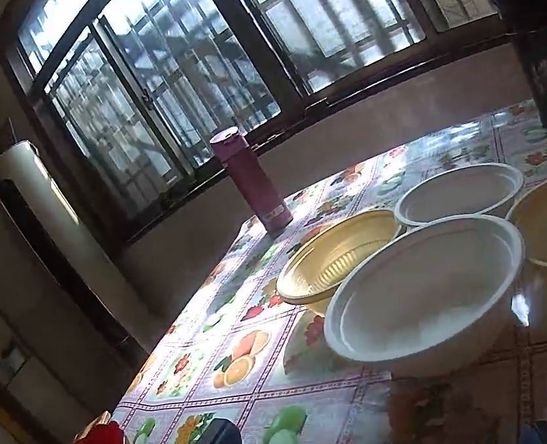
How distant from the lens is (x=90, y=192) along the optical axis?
7.218ft

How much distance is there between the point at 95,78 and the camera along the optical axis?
76.15 inches

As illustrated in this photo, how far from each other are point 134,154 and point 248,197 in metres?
1.50

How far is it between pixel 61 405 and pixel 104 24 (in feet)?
6.36

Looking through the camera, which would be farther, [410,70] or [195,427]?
[410,70]

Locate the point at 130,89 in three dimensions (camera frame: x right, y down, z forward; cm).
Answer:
(-73.7, -68.0, 186.0)

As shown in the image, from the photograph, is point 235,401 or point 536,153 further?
point 536,153

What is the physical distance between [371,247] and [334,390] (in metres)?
0.19

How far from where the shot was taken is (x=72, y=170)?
7.047 ft

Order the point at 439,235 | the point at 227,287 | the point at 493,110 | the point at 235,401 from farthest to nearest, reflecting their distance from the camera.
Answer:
the point at 493,110
the point at 227,287
the point at 235,401
the point at 439,235

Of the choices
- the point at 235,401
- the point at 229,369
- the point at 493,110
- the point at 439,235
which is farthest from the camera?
the point at 493,110

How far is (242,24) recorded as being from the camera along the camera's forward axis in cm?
155.6

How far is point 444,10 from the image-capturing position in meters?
1.30

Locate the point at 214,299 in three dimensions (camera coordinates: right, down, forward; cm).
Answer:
(-10.3, 12.7, 67.3)

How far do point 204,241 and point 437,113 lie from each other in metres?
1.22

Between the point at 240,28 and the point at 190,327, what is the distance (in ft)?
4.47

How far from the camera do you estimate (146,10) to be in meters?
1.68

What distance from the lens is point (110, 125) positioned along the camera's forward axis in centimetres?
205.1

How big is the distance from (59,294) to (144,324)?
52.9 centimetres

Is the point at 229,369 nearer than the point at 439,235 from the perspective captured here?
No

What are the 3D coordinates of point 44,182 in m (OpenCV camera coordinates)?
(-1.234, -0.276, 1.904)

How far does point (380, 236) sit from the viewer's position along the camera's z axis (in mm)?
428

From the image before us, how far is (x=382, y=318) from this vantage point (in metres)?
0.31
